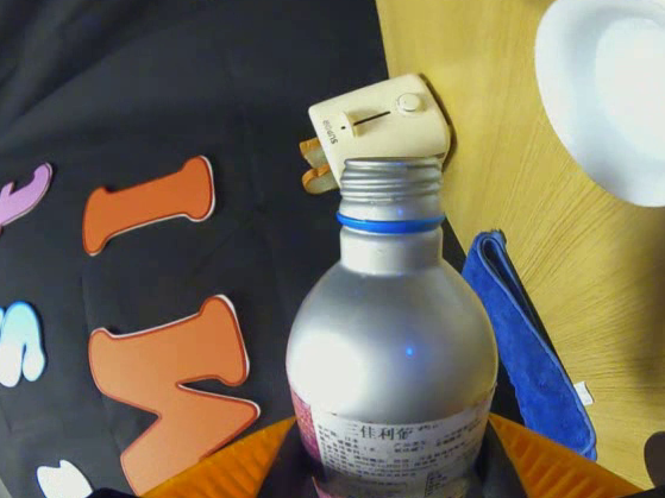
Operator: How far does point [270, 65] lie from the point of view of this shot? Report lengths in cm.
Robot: 56.7 centimeters
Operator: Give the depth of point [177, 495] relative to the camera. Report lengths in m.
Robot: 0.079 meters
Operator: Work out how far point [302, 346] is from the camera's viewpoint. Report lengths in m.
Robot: 0.098 meters
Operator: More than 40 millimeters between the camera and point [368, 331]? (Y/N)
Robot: Y
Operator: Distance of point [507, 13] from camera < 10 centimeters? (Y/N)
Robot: N
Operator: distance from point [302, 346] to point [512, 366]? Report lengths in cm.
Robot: 40.3 centimeters
